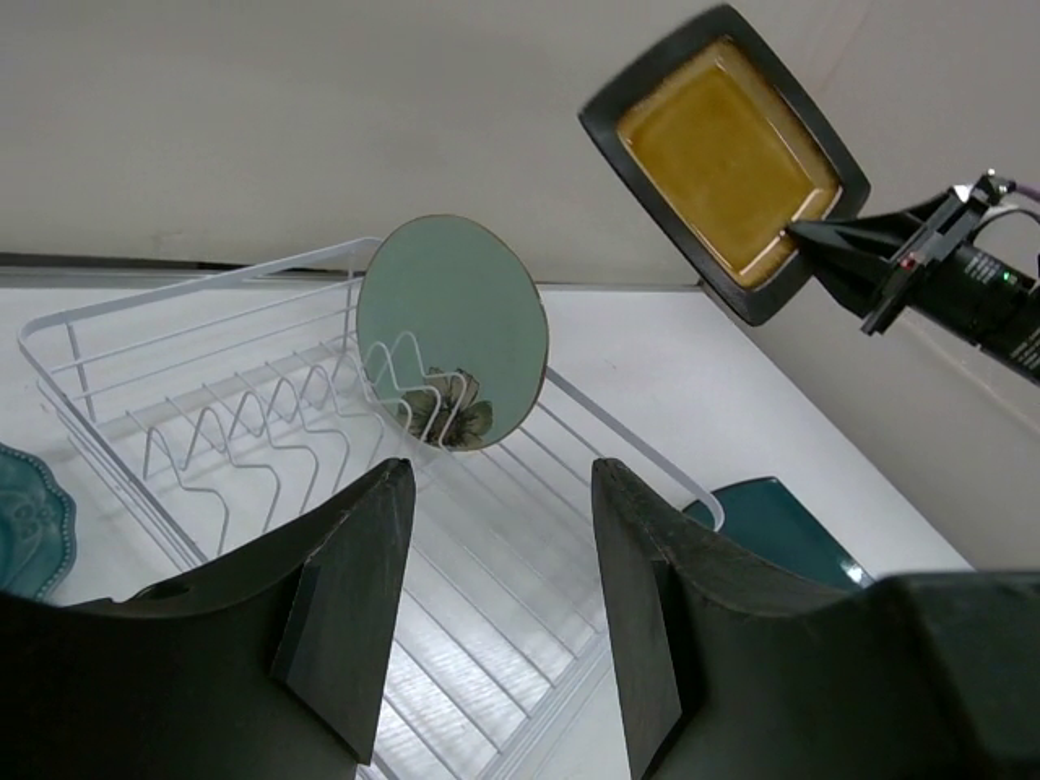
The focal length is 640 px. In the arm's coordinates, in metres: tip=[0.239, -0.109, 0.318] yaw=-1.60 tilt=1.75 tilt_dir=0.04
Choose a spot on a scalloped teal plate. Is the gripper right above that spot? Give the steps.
Scalloped teal plate: at (38, 511)
Spot straight below the gripper: below the picture
Error right in the picture ≈ -0.222 m
Error up in the picture ≈ 0.156 m
Picture right, in the arm's axes = (cos(yaw), sin(yaw)) = (cos(-1.60), sin(-1.60)) = (-0.029, -1.000)
Picture up, in the arm's axes = (-sin(yaw), cos(yaw)) = (1.000, -0.029)
Move = error right × picture right + error up × picture up = -0.222 × (-0.029, -1.000) + 0.156 × (1.000, -0.029) = (0.162, 0.217) m
New position = tip + move = (0.239, -0.109) + (0.162, 0.217) = (0.401, 0.108) m
Distance to move = √(0.162² + 0.217²) = 0.271 m
Lined up (within 0.02 m)? 0.271 ≥ 0.02, so no
